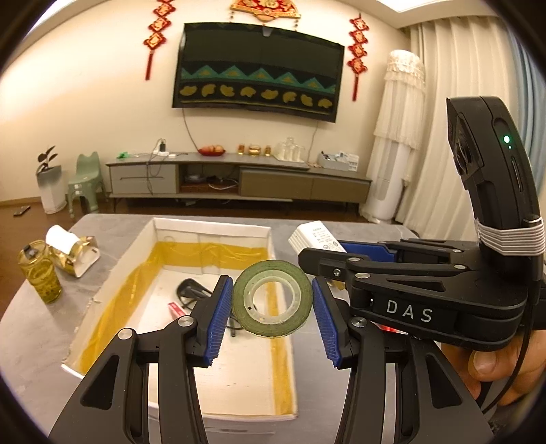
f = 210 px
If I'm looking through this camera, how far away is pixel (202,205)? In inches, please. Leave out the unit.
68.3
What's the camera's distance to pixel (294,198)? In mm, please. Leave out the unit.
1661
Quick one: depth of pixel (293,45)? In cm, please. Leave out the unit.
125.1
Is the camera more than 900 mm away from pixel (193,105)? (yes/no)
Yes
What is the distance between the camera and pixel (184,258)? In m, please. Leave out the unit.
0.381
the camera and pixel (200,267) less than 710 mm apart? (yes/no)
Yes
